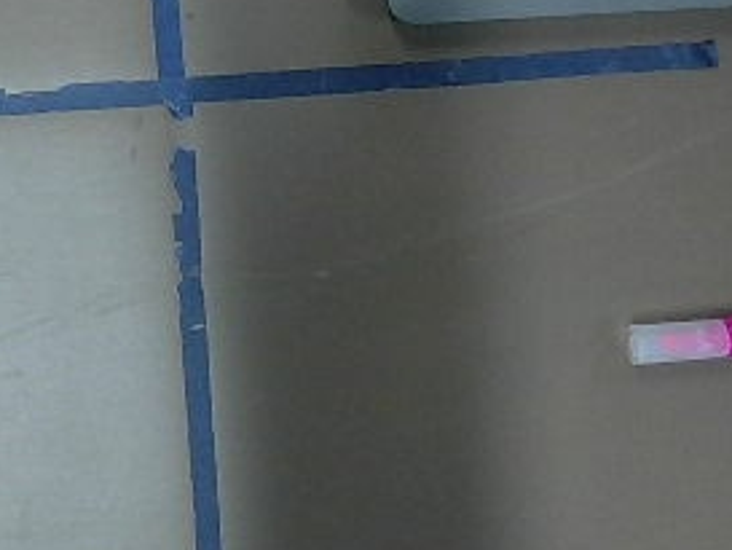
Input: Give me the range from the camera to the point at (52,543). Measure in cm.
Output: 49.7cm.
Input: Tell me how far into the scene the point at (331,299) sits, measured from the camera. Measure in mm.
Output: 488mm.
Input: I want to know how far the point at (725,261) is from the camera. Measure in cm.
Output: 50.5cm.
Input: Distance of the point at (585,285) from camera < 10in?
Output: No.
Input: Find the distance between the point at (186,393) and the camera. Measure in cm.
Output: 49.0cm.
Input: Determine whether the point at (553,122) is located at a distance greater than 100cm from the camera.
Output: No.
